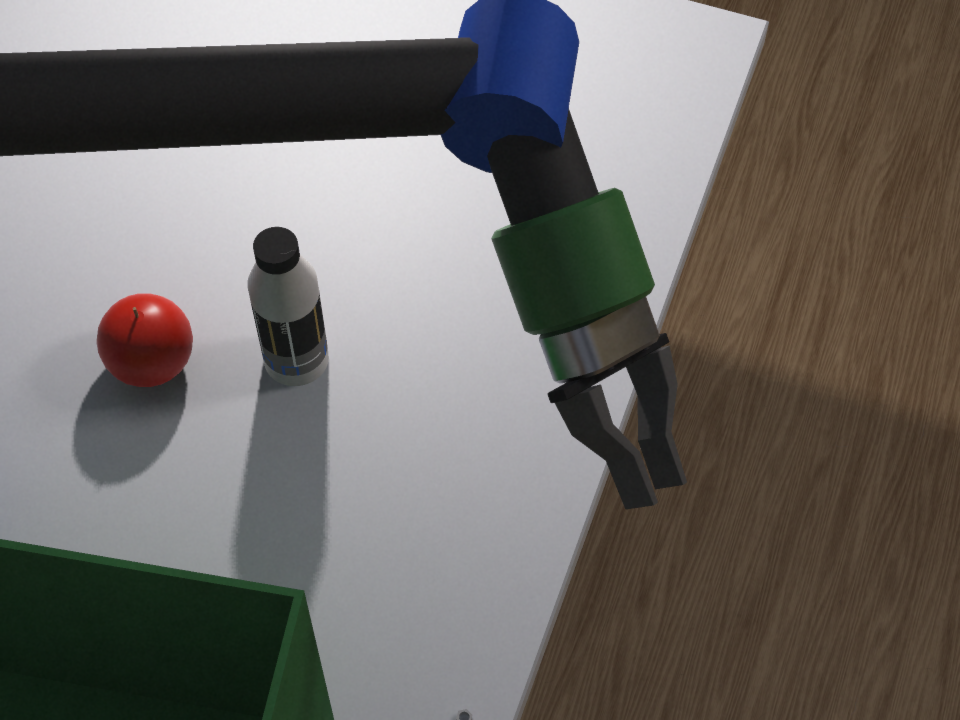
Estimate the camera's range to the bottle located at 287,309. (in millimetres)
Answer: 1065 millimetres.
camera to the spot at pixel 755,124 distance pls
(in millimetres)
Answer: 2138 millimetres.
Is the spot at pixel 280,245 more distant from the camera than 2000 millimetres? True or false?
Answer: False.
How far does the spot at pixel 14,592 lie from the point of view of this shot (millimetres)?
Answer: 900 millimetres.
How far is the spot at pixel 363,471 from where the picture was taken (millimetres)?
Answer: 1114 millimetres.
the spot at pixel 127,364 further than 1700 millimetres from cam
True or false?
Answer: False.
